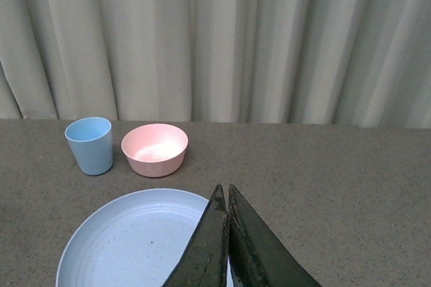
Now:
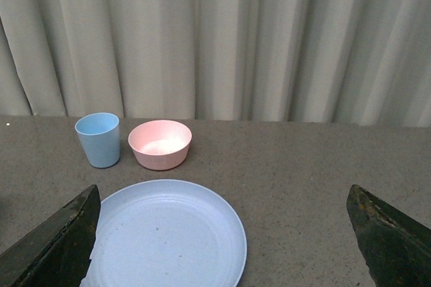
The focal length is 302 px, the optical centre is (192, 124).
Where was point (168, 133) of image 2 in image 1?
[163, 138]
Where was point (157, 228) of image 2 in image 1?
[152, 242]
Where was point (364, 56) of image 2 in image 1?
[367, 56]
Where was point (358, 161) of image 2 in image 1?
[362, 166]
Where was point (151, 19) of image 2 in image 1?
[144, 18]
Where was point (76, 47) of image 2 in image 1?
[66, 48]
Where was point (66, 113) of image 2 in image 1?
[57, 116]
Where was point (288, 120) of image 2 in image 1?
[288, 121]
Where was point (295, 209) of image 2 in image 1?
[297, 219]
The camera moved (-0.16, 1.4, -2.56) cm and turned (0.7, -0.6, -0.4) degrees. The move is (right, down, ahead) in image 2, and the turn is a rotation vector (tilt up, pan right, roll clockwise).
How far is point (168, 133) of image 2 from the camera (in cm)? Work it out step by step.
In image 1: (163, 138)
Lens distortion: small
With the camera's turn undone = (163, 138) rotated by (-0.7, 0.6, 0.4) degrees = (166, 141)
Shift in y = 141 - 133 = 8 px, too small to triangulate
Estimated depth ≈ 61.3 cm
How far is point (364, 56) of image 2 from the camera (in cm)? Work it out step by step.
In image 1: (367, 56)
Lens distortion: small
With the camera's turn undone = (367, 56) rotated by (-0.7, 0.6, 0.4) degrees = (371, 61)
Shift in x = 371 - 364 = 7 px, too small to triangulate
Estimated depth ≈ 64.4 cm
